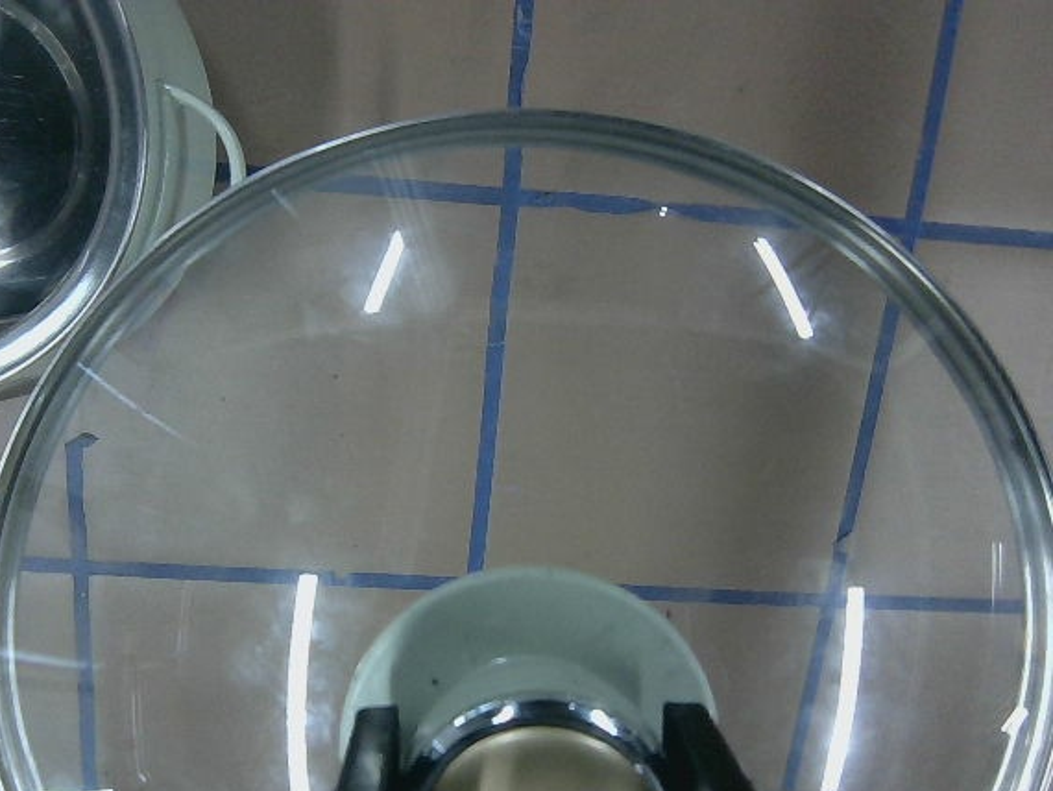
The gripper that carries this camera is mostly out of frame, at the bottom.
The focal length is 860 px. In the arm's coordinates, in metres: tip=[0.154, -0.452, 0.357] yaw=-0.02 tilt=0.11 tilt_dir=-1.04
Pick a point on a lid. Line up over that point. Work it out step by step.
Lid: at (599, 346)
Going straight down, the gripper lands at: (528, 752)
Error right in the picture ≈ 0.088 m
Error up in the picture ≈ 0.040 m
Picture right, in the arm's axes = (cos(yaw), sin(yaw)) = (cos(-0.02), sin(-0.02)) = (1.000, -0.020)
Picture up, in the arm's axes = (-sin(yaw), cos(yaw)) = (0.020, 1.000)
Move = error right × picture right + error up × picture up = 0.088 × (1.000, -0.020) + 0.040 × (0.020, 1.000) = (0.089, 0.038) m
Goal = tip + move = (0.154, -0.452) + (0.089, 0.038) = (0.243, -0.414) m
Length of the move = √(0.089² + 0.038²) = 0.097 m
Lined up before moving (within 0.02 m)? 0.097 ≥ 0.02, so no
